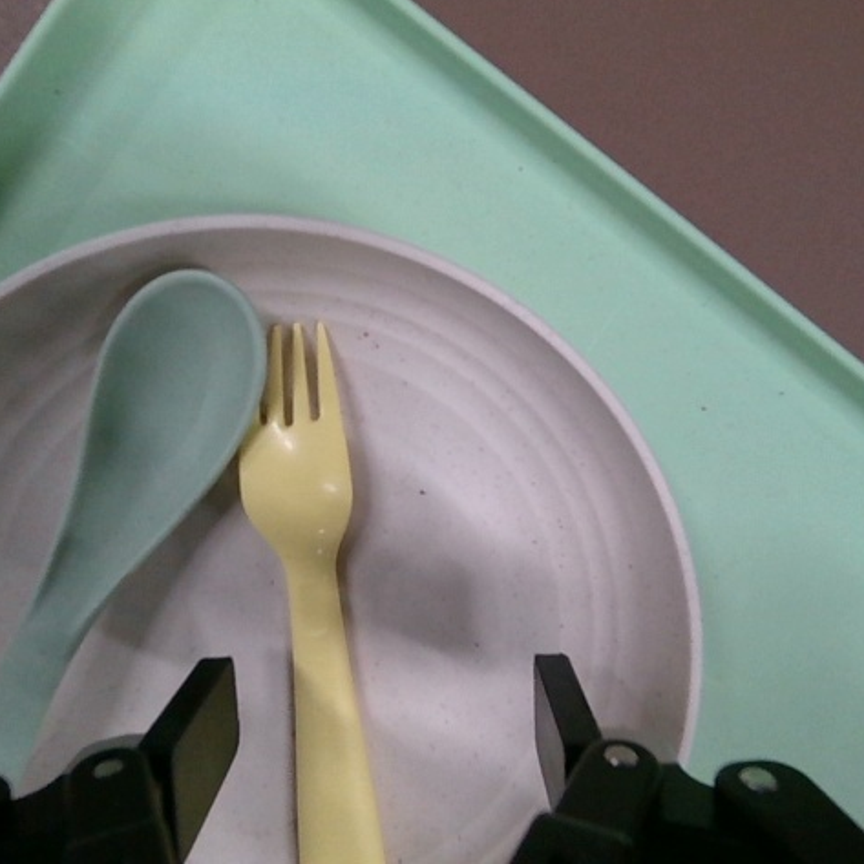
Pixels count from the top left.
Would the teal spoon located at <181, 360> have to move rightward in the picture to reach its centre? Yes.
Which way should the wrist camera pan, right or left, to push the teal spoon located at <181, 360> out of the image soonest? Right.
